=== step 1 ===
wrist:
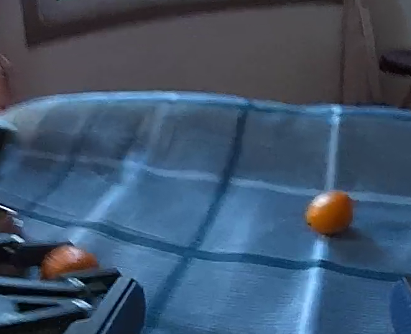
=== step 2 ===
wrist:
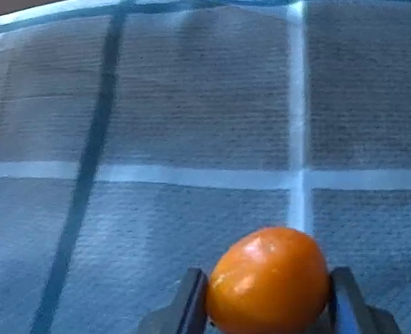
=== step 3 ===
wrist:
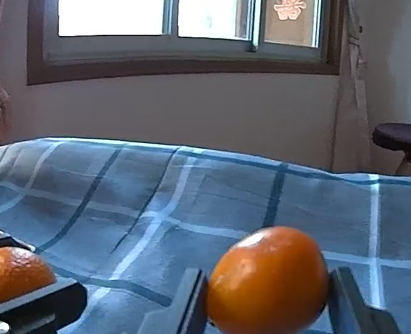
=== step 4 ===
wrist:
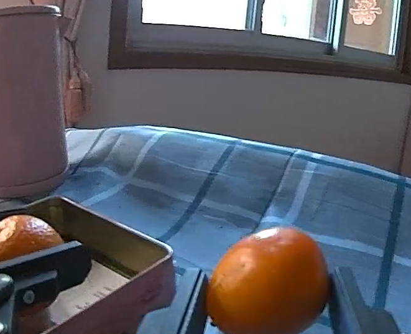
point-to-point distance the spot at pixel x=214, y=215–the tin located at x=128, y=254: 5.3 in
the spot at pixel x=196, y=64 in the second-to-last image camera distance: 62.2 in
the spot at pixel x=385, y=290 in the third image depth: 10.8 in
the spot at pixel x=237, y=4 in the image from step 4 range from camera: 58.5 in
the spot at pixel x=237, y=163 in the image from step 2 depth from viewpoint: 6.8 in
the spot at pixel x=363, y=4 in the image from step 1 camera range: 82.7 in
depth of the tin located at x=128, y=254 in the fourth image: 10.8 in
